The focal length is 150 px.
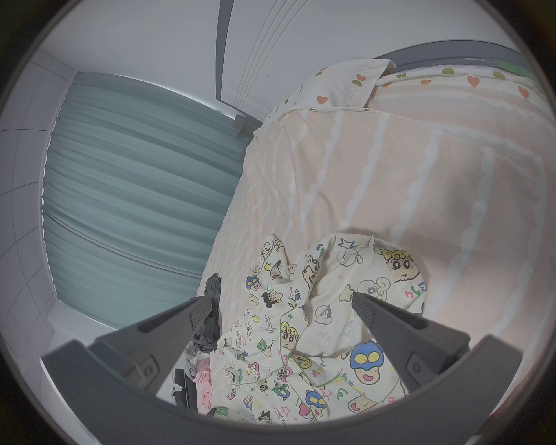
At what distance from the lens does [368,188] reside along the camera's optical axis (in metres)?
0.193

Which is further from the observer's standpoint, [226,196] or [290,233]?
[226,196]

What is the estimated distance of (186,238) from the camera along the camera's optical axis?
1435mm

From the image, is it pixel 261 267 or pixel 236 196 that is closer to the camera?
pixel 261 267

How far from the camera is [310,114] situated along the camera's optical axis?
0.250 m

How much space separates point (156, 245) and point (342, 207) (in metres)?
1.785

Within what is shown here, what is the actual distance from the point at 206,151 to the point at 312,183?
1.397 m

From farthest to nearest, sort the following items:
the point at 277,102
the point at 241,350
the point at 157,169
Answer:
the point at 157,169 > the point at 277,102 > the point at 241,350

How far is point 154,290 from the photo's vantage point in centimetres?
143.1

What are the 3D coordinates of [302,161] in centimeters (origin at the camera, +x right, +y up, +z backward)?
(4.7, 11.6, -27.3)

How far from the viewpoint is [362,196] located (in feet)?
0.659

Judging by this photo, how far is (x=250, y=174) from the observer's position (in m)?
0.598

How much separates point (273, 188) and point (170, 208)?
1.372 m

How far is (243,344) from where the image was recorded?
349mm

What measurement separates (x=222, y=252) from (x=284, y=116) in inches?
31.72

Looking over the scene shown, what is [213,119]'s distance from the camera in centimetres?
119.3

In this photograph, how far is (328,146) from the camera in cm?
23.9

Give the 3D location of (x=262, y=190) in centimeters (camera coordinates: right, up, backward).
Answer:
(-5.0, 11.0, -50.0)

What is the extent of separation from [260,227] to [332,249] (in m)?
0.314

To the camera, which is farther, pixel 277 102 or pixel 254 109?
pixel 254 109

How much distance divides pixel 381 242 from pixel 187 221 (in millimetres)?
1616

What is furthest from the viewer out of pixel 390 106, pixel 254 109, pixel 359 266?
pixel 254 109

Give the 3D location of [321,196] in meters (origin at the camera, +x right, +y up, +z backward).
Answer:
(0.076, 0.044, -0.252)
